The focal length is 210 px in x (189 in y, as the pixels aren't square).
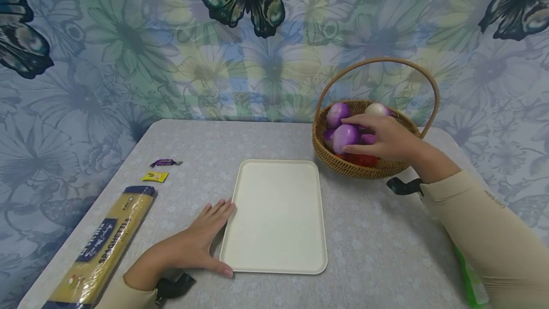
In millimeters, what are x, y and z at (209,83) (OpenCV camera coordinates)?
(-203, -222, 588)

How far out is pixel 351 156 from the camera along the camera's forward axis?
0.548m

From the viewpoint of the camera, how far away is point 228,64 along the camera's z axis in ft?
1.839

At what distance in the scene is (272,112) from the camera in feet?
2.236

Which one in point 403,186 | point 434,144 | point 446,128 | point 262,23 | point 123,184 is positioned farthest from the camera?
point 446,128

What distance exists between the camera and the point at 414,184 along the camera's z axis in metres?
0.386

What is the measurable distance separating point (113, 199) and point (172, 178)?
0.142 meters

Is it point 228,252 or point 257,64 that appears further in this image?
point 257,64

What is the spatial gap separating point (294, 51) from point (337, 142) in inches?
11.63

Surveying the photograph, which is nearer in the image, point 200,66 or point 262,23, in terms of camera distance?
point 262,23

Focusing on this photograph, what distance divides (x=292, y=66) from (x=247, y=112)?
23.1cm

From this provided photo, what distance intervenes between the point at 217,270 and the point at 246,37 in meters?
0.568

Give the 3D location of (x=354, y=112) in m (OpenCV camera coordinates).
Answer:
(0.223, -0.138, 0.621)

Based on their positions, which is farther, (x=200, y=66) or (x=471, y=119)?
(x=471, y=119)

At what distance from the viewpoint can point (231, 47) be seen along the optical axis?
1.718ft

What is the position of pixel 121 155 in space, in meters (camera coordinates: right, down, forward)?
(-0.449, 0.008, 0.581)

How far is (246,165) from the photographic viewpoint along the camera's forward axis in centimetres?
57.2

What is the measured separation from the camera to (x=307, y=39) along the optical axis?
50.2 centimetres

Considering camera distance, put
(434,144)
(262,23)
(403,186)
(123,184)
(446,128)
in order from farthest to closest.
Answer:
(446,128), (434,144), (123,184), (262,23), (403,186)

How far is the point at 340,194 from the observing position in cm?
51.5

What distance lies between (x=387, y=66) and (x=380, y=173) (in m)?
0.320

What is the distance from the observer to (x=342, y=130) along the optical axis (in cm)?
43.8

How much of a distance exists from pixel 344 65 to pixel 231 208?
488 mm
